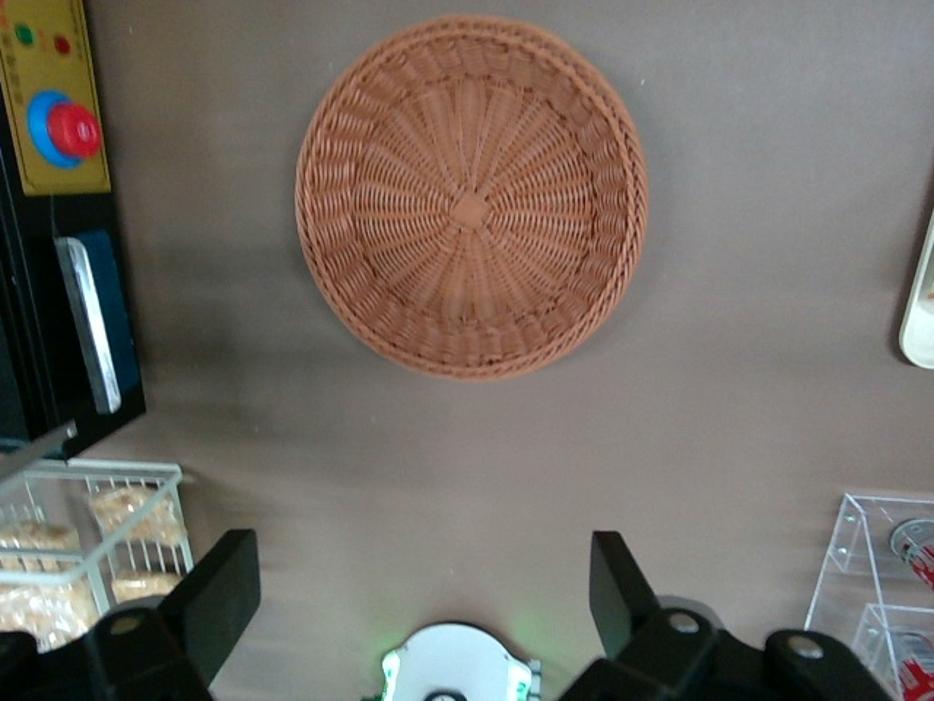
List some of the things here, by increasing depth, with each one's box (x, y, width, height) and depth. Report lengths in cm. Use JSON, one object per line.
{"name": "round wicker basket", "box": [296, 16, 352, 364], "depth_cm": 50.1}
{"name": "white wire basket", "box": [0, 459, 193, 191], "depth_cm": 57.9}
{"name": "packaged bread", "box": [0, 578, 99, 73], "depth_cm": 60.2}
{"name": "packaged bread", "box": [0, 520, 80, 51], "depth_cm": 60.3}
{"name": "packaged bread", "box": [89, 486, 98, 60], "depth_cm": 65.5}
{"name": "packaged bread", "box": [111, 571, 70, 32], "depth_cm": 67.0}

